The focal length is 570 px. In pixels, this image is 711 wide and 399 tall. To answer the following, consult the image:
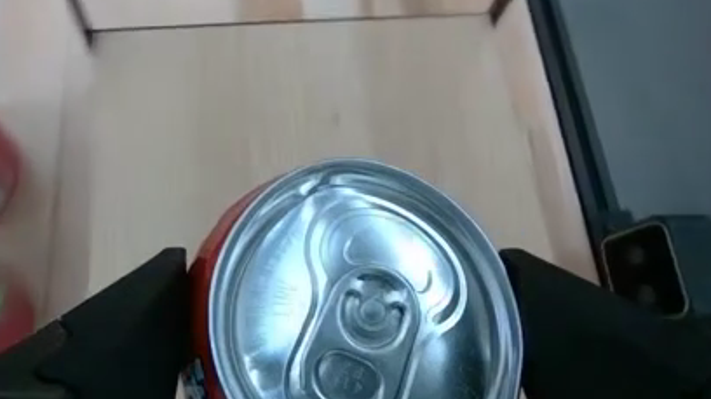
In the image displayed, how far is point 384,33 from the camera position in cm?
29.2

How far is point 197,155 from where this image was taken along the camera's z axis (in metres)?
0.249

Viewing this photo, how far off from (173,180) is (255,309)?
0.164 m

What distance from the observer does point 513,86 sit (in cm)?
34.2

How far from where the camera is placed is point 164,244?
23.0 cm

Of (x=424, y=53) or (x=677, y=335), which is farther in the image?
(x=424, y=53)

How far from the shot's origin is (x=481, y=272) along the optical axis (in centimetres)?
10.4

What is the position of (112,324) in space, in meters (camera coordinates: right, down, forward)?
(-0.032, 0.016, 0.071)

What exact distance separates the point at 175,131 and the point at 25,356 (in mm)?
201

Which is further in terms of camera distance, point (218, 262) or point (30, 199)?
point (30, 199)

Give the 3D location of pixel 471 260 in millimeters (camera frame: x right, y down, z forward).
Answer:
(20, 11, 105)

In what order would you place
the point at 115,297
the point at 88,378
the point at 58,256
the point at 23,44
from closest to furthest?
1. the point at 88,378
2. the point at 115,297
3. the point at 58,256
4. the point at 23,44

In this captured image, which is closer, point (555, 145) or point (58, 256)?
point (58, 256)

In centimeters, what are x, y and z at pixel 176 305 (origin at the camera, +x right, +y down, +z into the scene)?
(-2.9, 1.7, 8.8)

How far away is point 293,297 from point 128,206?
0.163 meters

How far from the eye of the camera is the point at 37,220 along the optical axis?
0.268 meters

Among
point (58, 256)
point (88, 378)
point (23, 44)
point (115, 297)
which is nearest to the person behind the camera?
point (88, 378)

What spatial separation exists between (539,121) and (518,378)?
26.1 centimetres

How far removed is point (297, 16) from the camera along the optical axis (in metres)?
0.337

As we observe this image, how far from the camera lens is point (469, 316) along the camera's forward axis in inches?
3.98

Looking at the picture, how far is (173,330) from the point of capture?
87mm

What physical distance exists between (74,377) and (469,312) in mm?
66
